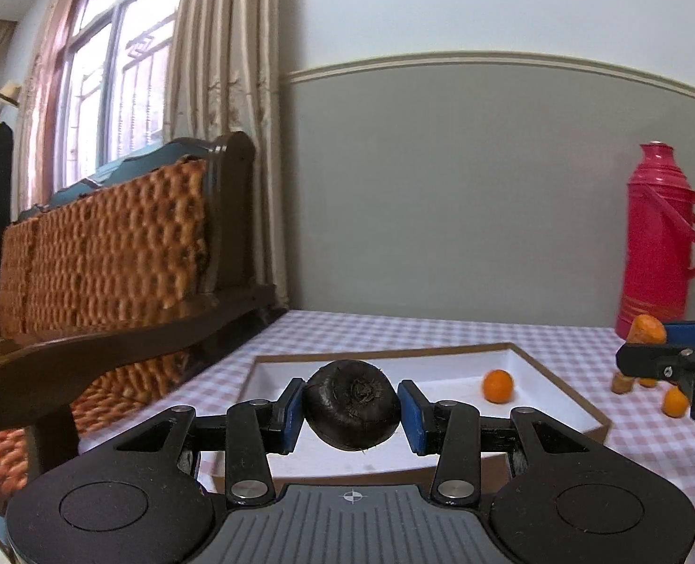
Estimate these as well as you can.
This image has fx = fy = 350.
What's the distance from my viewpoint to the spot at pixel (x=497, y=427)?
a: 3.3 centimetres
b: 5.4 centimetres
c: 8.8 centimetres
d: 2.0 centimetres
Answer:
c
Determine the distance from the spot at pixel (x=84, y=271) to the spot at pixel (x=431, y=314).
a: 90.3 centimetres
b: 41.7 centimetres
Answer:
a
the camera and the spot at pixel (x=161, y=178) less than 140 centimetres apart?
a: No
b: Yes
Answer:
b
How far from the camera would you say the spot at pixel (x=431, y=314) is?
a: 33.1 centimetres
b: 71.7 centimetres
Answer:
b
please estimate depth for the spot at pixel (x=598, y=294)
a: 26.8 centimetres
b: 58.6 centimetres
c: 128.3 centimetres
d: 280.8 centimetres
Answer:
b
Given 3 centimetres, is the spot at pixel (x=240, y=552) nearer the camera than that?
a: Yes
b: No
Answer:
b
